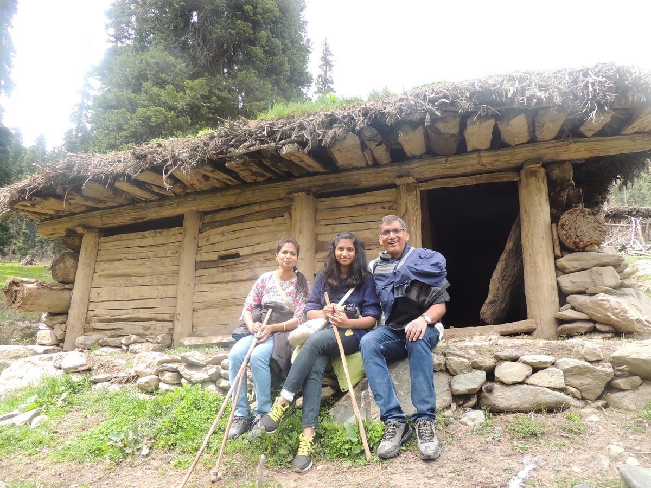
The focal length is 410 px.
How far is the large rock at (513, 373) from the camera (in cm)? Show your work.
Opposite edges: (494, 372), (532, 372)
True size ≈ 30.0 cm
Apparent size = 532 − 494 = 38 px
Depth = focal length × true size ÷ apparent size = 410 × 30.0 ÷ 38 = 323.7 cm
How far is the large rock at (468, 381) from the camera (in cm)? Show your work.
Opposite edges: (450, 381), (485, 381)
True size ≈ 27.4 cm
Apparent size = 485 − 450 = 35 px
Depth = focal length × true size ÷ apparent size = 410 × 27.4 ÷ 35 = 321.0 cm
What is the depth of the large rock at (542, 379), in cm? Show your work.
Opposite edges: (524, 380), (565, 386)
True size ≈ 31.3 cm
Apparent size = √((565 − 524)² + (386 − 380)²) = 41 px
Depth = focal length × true size ÷ apparent size = 410 × 31.3 ÷ 41 = 313.0 cm
